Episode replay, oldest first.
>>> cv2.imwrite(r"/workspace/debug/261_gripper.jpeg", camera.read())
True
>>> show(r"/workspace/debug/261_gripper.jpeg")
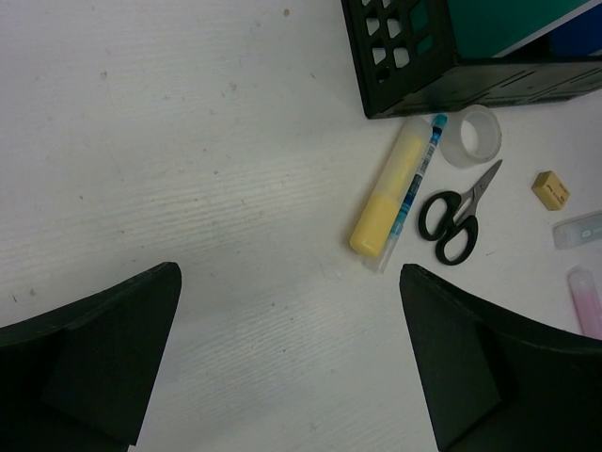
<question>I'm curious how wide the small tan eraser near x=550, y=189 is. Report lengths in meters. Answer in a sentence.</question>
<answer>The small tan eraser near x=550, y=189 is roughly 0.025 metres across.</answer>
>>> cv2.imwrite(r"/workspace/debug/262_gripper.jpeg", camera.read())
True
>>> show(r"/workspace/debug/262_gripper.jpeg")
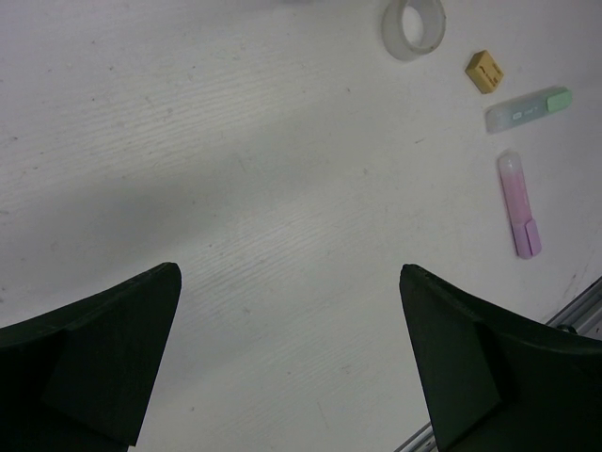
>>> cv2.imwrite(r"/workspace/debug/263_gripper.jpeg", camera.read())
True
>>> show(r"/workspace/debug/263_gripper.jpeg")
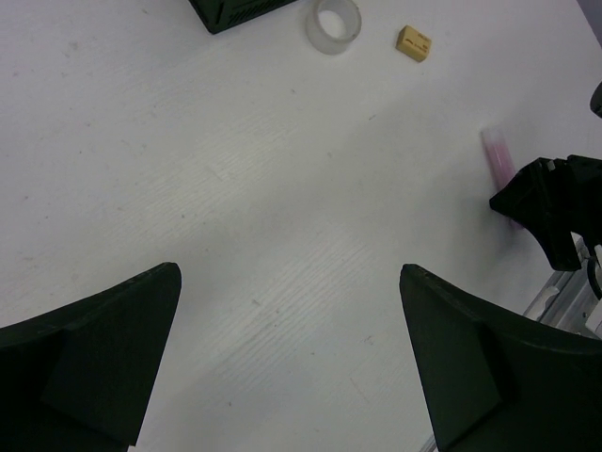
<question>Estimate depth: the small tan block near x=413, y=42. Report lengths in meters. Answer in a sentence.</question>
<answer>The small tan block near x=413, y=42 has a depth from the camera of 0.363 metres.</answer>
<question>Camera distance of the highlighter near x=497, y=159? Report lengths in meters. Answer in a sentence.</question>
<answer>The camera is separated from the highlighter near x=497, y=159 by 0.404 metres.</answer>
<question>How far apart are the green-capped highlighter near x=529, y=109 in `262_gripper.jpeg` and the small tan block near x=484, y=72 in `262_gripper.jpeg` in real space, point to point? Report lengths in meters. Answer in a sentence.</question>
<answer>Between the green-capped highlighter near x=529, y=109 in `262_gripper.jpeg` and the small tan block near x=484, y=72 in `262_gripper.jpeg`, the distance is 0.072 metres.</answer>
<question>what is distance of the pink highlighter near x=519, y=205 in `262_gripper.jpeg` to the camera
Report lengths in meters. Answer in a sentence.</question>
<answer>The pink highlighter near x=519, y=205 in `262_gripper.jpeg` appears at a camera distance of 0.374 metres.</answer>
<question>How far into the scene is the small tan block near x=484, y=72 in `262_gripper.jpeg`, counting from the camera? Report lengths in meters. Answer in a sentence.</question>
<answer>The small tan block near x=484, y=72 in `262_gripper.jpeg` is at a depth of 0.328 metres.</answer>
